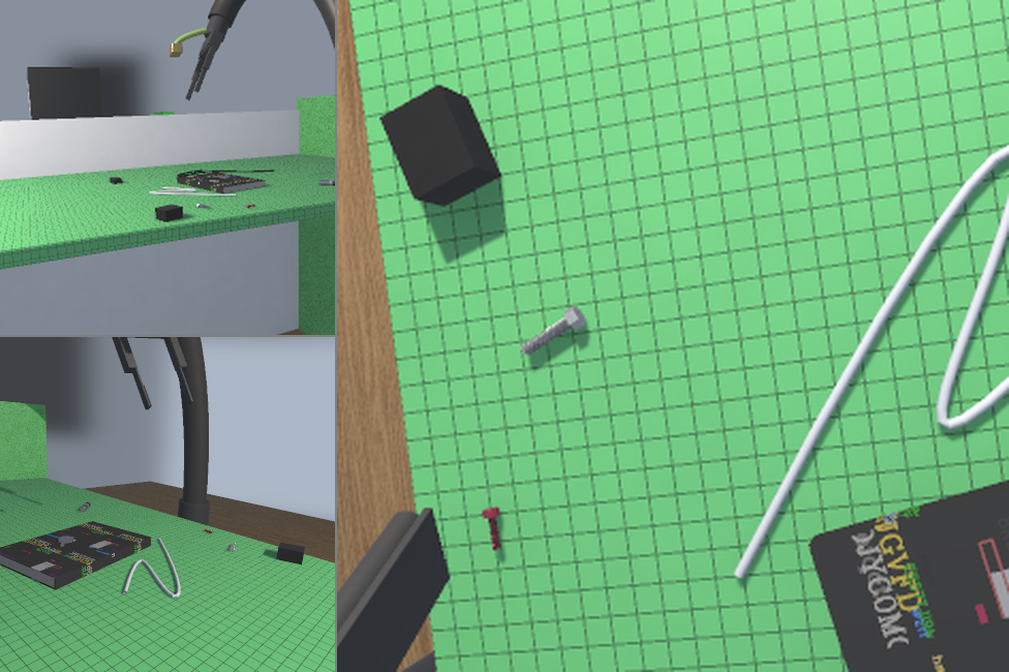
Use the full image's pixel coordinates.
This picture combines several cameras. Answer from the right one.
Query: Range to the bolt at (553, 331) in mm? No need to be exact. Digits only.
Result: 383
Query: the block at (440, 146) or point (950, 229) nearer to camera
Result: point (950, 229)
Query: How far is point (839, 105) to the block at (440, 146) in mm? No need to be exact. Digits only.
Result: 185
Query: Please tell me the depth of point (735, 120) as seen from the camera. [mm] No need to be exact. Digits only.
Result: 360
